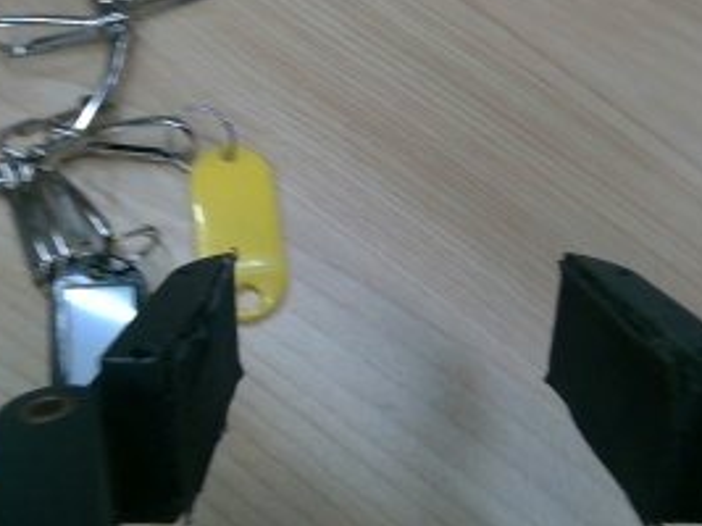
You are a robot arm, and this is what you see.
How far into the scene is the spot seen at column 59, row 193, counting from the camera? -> 14.6 centimetres
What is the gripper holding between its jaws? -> The gripper isn't holding anything between its jaws.
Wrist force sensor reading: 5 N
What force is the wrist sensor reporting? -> 5 N
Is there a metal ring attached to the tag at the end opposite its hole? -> Yes, a thin metal ring is attached to that end.
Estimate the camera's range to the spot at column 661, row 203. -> 16.1 centimetres
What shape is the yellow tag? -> A rectangle with rounded ends
